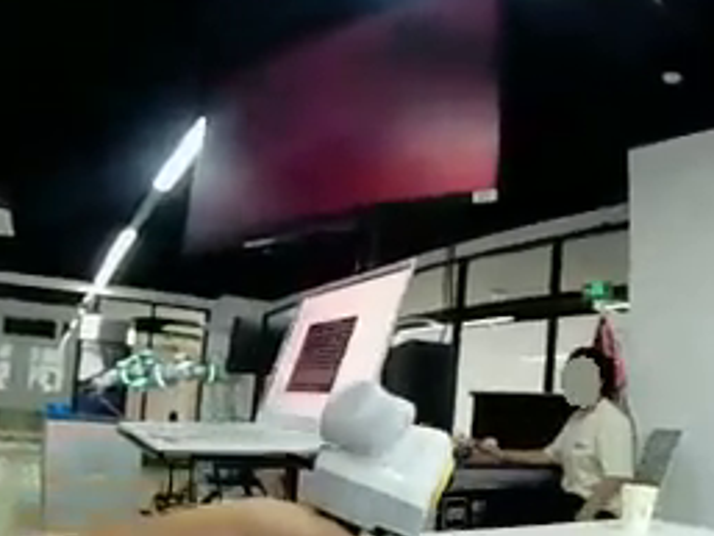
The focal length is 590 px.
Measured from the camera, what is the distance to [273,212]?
0.902 m

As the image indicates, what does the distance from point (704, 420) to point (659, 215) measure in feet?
3.679

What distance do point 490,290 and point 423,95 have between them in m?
4.160

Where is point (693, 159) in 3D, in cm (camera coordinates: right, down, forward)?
(176.5, -69.5, 280.4)

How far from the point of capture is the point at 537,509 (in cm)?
240.8

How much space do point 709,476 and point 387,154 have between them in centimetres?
251.1

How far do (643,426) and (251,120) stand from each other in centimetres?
255.1

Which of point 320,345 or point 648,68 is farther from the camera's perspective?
point 648,68

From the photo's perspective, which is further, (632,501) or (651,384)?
(651,384)

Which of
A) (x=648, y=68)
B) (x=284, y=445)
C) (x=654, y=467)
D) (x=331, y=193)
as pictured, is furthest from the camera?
(x=648, y=68)

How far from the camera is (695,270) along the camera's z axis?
8.704 feet

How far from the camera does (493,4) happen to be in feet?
2.404

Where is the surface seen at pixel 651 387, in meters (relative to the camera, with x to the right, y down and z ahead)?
(1.501, 0.549, 2.696)

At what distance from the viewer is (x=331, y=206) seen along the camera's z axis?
82.2 centimetres

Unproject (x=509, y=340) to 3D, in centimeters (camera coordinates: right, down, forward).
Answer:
(118.8, 54.2, 446.3)

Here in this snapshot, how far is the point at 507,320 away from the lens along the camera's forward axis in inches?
178.64

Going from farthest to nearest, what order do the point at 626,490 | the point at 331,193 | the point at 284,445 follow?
1. the point at 626,490
2. the point at 331,193
3. the point at 284,445

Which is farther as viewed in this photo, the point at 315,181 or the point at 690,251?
the point at 690,251

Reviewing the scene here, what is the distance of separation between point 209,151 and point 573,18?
80.11 inches

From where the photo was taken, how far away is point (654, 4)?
2.145m

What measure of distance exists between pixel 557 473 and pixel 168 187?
3351 millimetres

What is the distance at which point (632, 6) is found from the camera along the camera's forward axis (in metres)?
2.211

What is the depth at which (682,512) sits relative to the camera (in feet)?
7.799
